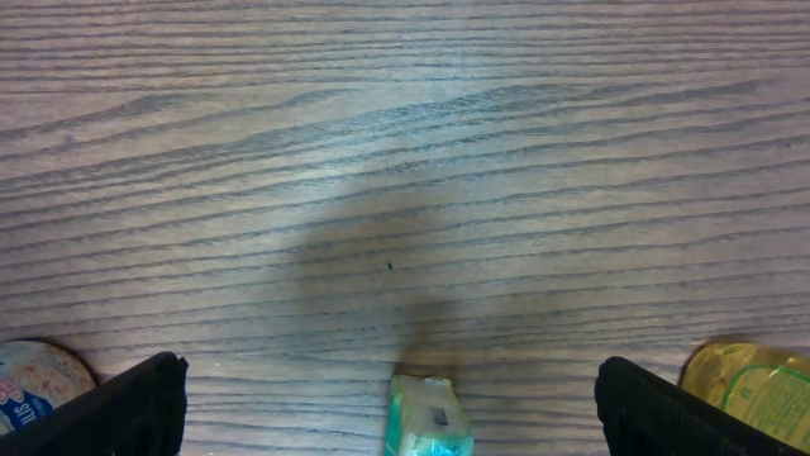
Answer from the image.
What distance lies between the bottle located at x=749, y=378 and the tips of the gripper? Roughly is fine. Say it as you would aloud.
sixteen centimetres

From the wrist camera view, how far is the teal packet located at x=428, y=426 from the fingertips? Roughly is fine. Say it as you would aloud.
six centimetres

